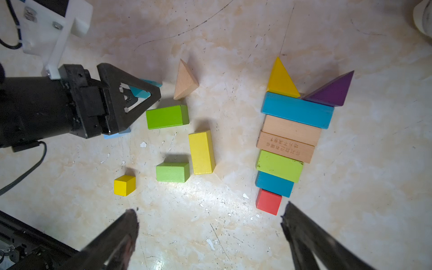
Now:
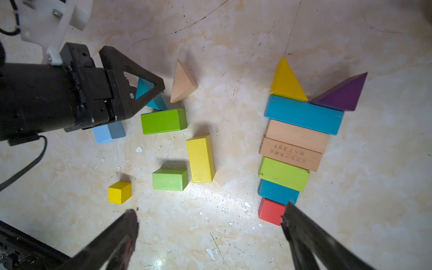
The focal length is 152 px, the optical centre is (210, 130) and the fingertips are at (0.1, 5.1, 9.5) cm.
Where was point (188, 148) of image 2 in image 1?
[190, 142]
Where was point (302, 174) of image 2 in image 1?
[296, 166]
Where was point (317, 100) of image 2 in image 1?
[309, 96]
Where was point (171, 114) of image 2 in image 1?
[174, 110]
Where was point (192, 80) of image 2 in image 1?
[194, 78]
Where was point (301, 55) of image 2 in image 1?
[294, 55]
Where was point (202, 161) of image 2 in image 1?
[203, 154]
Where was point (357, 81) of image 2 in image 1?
[345, 78]
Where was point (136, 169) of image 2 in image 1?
[140, 163]
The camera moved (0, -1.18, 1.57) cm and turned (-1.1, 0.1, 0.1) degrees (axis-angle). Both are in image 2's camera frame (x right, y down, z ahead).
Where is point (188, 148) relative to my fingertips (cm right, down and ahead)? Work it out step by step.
In image 1: (190, 142)
Lens distortion: small, but non-square pixels can throw off triangulation
Depth by eye ≈ 21.8 cm
Right of the camera ≈ -3.2 cm
Down from the camera ≈ 2.4 cm
Offset = (right, down, depth) − fingertips = (-3.2, 2.4, 21.8) − (0.1, 5.1, 9.5) = (-3.3, -2.7, 12.3) cm
Is that point where the fingertips would close? no
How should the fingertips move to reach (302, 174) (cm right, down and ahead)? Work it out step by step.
In image 1: (296, 166)
Lens distortion: small
Without the rotation = (296, 166) rotated by (1.1, -0.1, -0.1) degrees = (295, 163)
Shift in y = 163 − 174 = -11 px
Pixels from centre = 163 − 130 = 33 px
Depth = (focal length × move down − pixels from centre × move ahead) ÷ shift = (152 × (-1.18) − 33 × 1.57) ÷ (-11) = (-179.36 − 51.81) ÷ (-11) = -231.17 ÷ (-11) = 21.0 cm
Right of the camera ≈ 12.8 cm
Down from the camera ≈ 5.7 cm
Offset = (right, down, depth) − fingertips = (12.8, 5.7, 21.0) − (0.1, 5.1, 9.5) = (12.7, 0.6, 11.5) cm
Is that point where the fingertips would close? no
